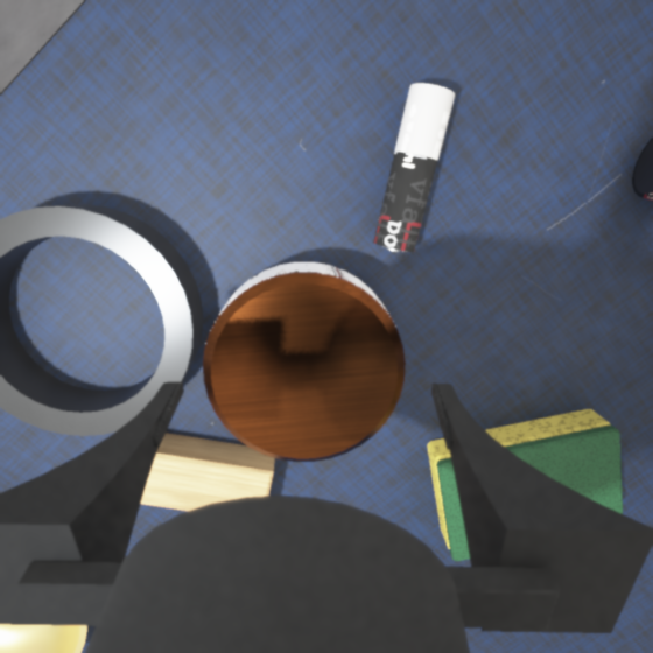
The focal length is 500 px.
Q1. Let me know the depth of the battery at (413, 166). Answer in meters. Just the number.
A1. 0.202

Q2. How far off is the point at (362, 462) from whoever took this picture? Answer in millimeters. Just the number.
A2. 258

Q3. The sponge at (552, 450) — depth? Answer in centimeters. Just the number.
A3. 23.3

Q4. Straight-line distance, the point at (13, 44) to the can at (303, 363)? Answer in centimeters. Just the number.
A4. 87.3

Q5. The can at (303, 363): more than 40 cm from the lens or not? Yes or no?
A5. No

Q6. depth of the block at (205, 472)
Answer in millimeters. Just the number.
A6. 231

